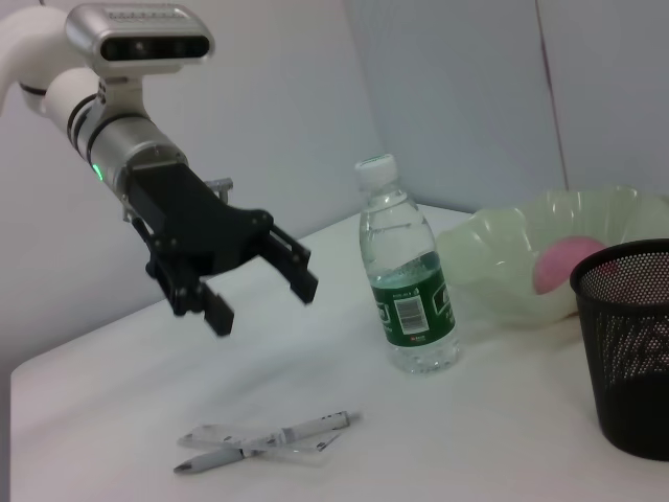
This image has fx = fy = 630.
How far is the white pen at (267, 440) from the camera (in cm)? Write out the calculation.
Real size ≈ 14.8 cm
Edges: (174, 468), (360, 414)
Size in the image = √((360 − 174)² + (468 − 414)²) = 194 px
Distance = focal length × real size ÷ size in the image = 630 × 14.8 ÷ 194 = 48.1 cm
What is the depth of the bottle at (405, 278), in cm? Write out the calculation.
Real size ≈ 18.0 cm
Edges: (375, 158), (429, 371)
Size in the image = √((429 − 375)² + (371 − 158)²) = 220 px
Distance = focal length × real size ÷ size in the image = 630 × 18.0 ÷ 220 = 51.5 cm
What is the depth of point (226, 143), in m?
0.902
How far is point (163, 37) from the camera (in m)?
0.405
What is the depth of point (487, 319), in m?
0.576
